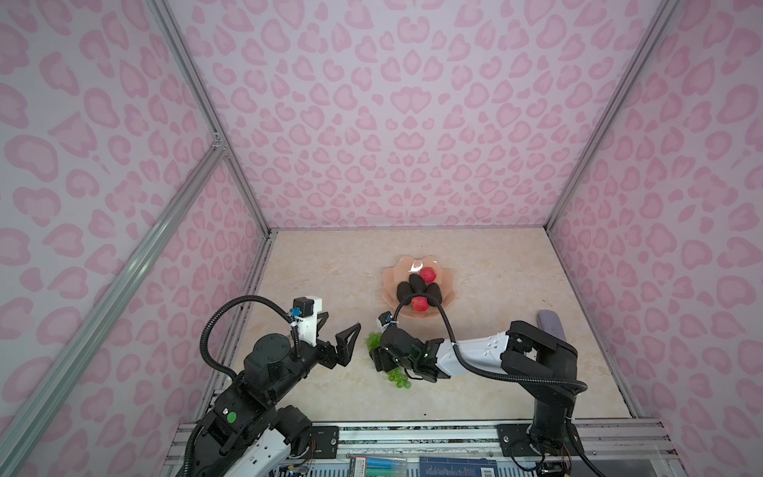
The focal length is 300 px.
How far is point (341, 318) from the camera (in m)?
0.97
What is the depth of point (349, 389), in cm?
83.8
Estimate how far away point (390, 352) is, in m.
0.70
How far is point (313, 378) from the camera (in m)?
0.85
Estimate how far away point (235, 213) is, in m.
1.06
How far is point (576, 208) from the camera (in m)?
1.11
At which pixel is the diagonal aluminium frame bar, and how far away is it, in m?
(215, 147), 0.921 m
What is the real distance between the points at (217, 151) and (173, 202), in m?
0.24
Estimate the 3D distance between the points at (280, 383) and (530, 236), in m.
1.07
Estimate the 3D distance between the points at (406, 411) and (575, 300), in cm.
69.6
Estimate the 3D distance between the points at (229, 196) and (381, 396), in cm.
82.1
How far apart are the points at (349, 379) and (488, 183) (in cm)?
82.8
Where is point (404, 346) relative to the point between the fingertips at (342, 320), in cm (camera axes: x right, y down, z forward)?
13.8, 6.3, 1.3
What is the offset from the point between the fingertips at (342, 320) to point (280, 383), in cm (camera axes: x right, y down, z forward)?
-8.1, 7.5, -15.3
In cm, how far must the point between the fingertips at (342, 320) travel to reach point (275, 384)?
19.7
